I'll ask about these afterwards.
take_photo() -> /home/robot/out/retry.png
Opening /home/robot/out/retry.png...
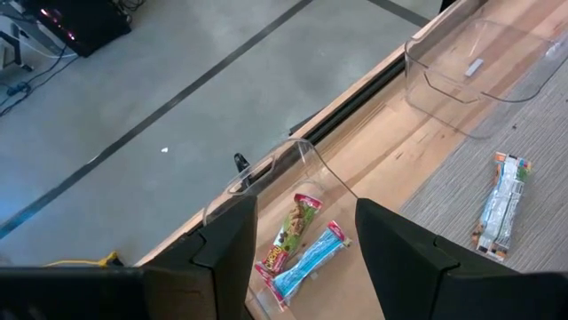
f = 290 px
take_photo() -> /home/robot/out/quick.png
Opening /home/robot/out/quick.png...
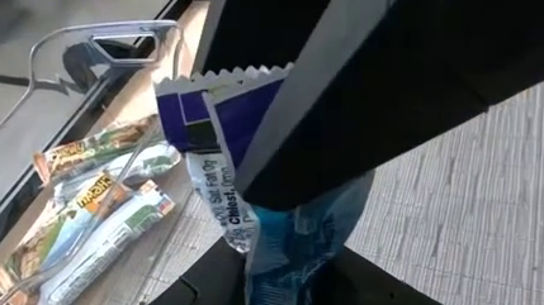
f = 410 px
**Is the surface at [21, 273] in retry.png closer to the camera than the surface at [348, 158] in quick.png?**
Yes.

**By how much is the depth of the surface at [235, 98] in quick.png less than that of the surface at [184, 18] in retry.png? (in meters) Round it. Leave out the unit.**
2.18

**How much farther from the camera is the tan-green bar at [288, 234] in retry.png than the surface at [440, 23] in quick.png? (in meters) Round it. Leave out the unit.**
0.37

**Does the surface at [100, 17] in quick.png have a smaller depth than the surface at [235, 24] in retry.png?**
No.

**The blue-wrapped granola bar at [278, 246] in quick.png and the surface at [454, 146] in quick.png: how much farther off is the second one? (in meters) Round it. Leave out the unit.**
0.23

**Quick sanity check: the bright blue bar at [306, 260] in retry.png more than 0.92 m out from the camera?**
No.

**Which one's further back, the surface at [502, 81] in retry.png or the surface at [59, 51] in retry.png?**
surface at [59, 51] in retry.png

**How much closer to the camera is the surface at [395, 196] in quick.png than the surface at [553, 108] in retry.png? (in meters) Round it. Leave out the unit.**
0.13

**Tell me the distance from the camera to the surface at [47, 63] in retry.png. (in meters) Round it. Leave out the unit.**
2.43

